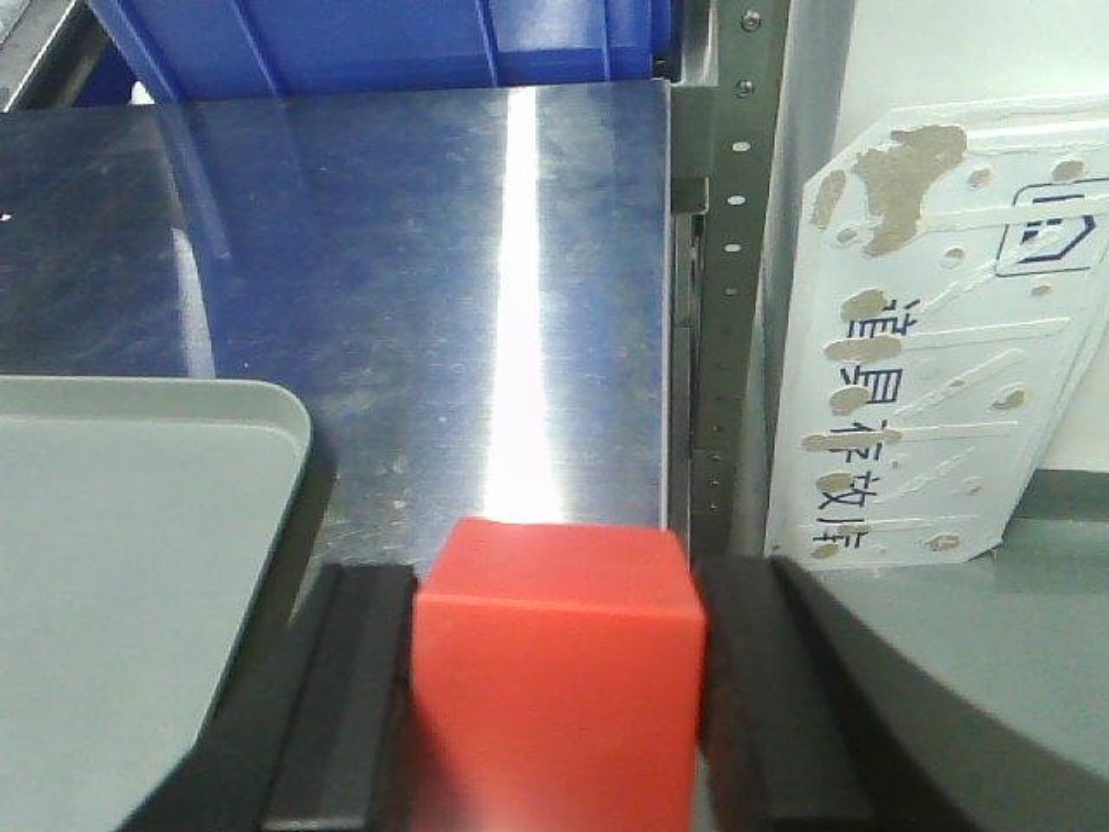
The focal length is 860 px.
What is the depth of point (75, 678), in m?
0.28
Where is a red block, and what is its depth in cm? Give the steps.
Position in the image: (560, 633)
Endpoints: (413, 676), (700, 676)
Apparent size = 700 − 413 = 287 px
True size ≈ 3.3 cm
Depth = focal length × true size / apparent size = 860 × 3.3 / 287 = 9.9 cm
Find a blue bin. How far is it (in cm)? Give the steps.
Position in the image: (194, 51)
Endpoints: (120, 50), (664, 50)
Apparent size = 664 − 120 = 544 px
True size ≈ 32.3 cm
Depth = focal length × true size / apparent size = 860 × 32.3 / 544 = 51.1 cm
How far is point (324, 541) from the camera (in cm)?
30.6
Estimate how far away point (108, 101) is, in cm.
66.5
